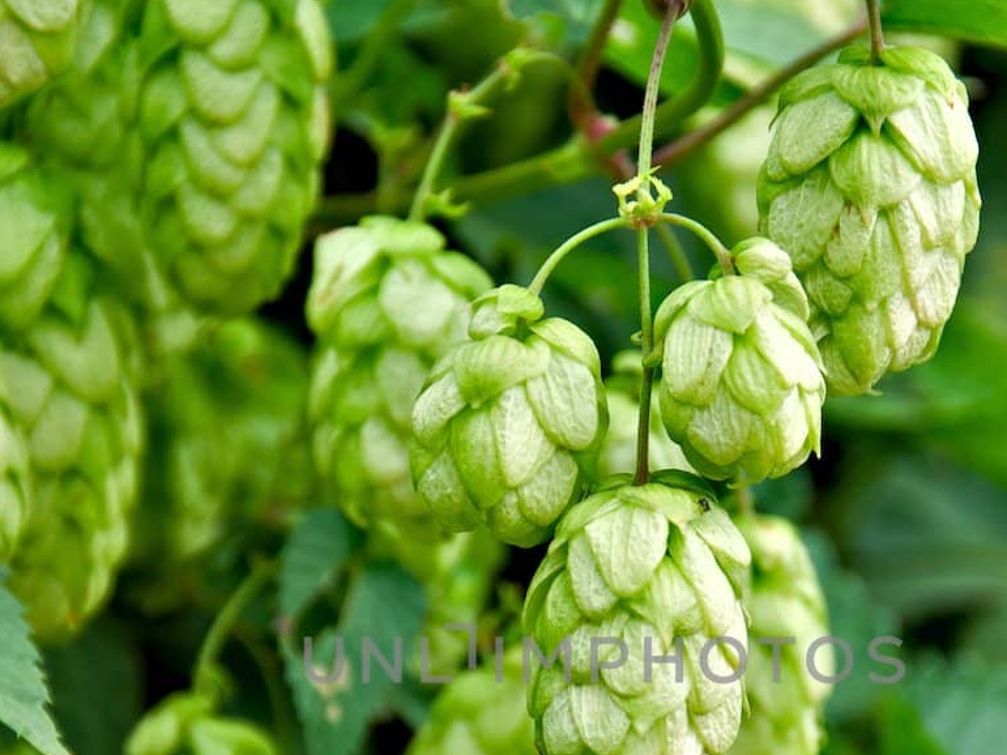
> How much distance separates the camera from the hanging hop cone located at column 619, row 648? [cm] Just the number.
28.5
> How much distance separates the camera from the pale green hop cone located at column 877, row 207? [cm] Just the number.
29.6
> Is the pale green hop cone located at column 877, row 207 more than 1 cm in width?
yes
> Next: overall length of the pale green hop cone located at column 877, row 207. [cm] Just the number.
3.5
